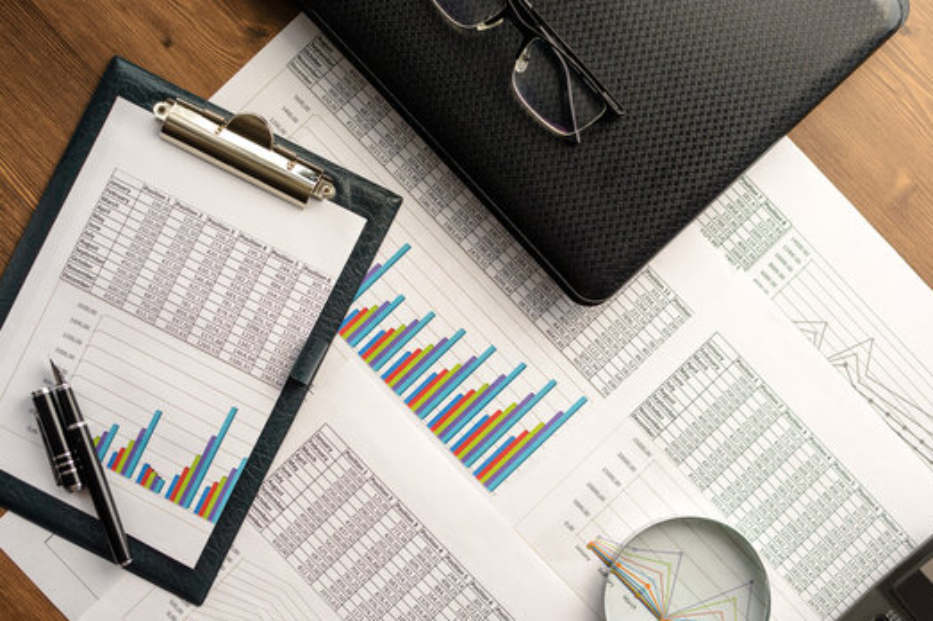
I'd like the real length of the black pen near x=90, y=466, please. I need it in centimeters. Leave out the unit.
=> 11
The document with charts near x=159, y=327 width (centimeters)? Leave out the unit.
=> 15
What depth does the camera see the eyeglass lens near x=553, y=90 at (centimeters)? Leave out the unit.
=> 62
